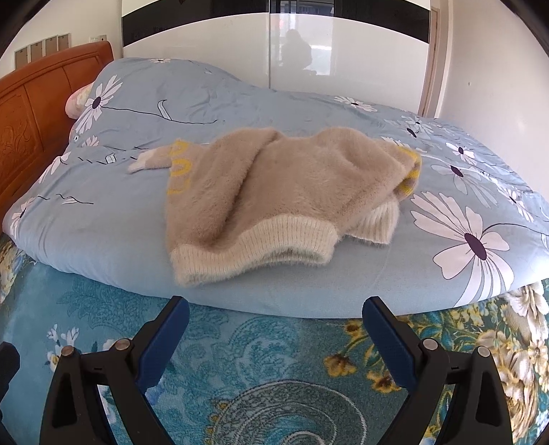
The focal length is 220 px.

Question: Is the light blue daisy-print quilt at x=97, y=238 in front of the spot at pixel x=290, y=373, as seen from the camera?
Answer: no

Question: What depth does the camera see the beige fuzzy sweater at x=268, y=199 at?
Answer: about 0.225 m

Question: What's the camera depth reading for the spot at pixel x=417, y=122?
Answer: about 0.745 m

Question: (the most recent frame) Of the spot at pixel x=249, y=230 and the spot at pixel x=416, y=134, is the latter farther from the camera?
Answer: yes

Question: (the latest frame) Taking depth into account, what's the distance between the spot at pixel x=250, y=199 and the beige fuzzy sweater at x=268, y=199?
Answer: about 0.034 m

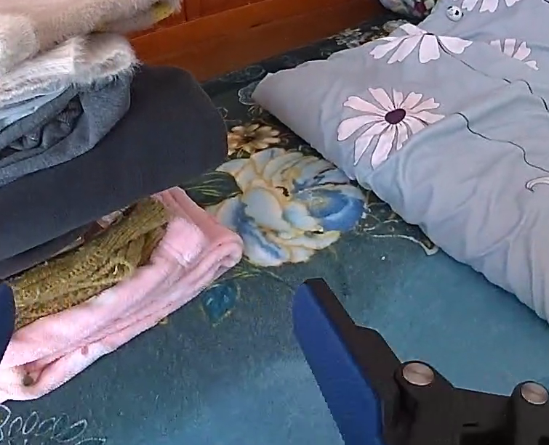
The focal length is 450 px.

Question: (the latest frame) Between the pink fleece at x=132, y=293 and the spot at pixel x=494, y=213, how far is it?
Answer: about 0.323 m

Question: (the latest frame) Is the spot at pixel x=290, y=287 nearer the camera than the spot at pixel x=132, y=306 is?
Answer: no

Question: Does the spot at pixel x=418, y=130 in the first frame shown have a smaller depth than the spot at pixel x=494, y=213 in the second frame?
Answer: no

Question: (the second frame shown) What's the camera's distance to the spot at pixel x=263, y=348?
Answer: about 0.356 m

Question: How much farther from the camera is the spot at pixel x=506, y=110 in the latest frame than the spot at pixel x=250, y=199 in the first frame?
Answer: 0.233 m

